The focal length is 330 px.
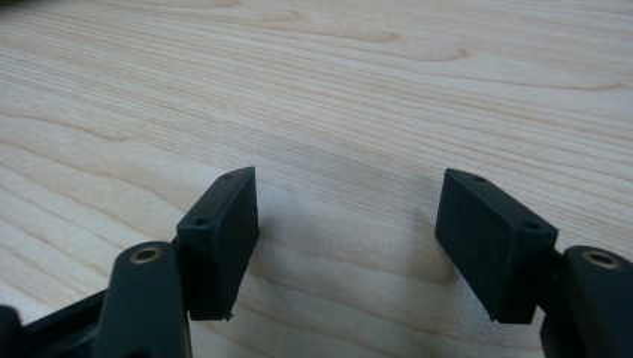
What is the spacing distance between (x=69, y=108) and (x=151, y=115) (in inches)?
1.47

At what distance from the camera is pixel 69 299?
101 millimetres

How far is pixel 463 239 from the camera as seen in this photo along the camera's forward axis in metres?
0.082

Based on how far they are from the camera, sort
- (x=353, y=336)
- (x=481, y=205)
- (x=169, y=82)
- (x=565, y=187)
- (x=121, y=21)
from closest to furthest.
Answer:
(x=481, y=205)
(x=353, y=336)
(x=565, y=187)
(x=169, y=82)
(x=121, y=21)

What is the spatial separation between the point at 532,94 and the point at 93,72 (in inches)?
7.84

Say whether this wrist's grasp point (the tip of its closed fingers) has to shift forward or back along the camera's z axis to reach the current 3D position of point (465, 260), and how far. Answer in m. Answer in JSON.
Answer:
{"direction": "back", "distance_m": 0.031}

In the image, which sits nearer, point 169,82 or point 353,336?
point 353,336

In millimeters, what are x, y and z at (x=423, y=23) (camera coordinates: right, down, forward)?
(55, -79, 165)

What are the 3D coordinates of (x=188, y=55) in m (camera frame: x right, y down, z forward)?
(-0.061, -0.059, 0.154)

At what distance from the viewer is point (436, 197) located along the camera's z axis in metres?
0.118

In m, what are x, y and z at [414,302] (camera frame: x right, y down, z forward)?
(0.030, 0.038, 0.100)

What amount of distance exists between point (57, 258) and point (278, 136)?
0.285ft

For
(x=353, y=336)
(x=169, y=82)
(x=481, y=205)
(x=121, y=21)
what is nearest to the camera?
(x=481, y=205)

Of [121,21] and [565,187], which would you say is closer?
[565,187]

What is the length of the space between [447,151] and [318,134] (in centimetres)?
5.1

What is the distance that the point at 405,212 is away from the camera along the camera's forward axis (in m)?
0.115

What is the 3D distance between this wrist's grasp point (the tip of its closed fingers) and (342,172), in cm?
1.4

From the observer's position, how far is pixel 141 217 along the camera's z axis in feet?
0.376

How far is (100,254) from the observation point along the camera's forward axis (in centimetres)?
10.8

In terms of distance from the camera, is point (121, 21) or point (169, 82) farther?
point (121, 21)

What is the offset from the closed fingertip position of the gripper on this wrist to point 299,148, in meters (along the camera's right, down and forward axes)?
(-0.015, -0.018, 0.016)

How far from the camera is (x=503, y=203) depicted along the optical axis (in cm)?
7.3

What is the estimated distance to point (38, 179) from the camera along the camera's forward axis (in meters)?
0.123

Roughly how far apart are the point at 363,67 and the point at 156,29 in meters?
0.108

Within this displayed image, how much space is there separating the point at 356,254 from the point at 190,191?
0.210 feet

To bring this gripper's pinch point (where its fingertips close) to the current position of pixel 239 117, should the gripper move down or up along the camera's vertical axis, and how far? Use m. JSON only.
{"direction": "up", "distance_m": 0.032}

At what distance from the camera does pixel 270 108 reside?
13.8cm
